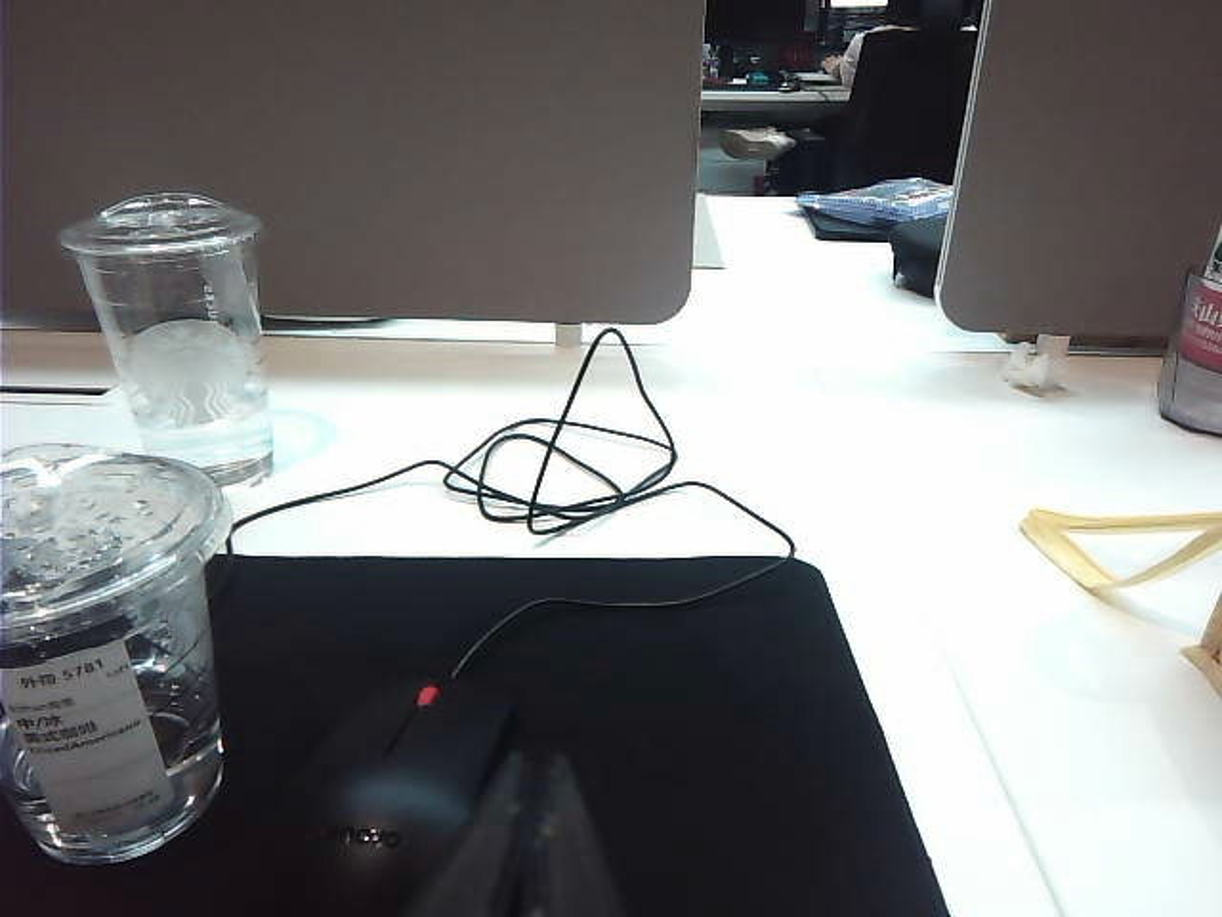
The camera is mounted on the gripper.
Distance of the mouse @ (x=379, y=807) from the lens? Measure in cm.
25.9 cm.

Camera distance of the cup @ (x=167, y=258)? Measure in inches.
16.7 in.

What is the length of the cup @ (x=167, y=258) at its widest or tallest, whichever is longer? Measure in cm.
16.5 cm.

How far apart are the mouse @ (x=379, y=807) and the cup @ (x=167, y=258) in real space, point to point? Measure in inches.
11.8 in.

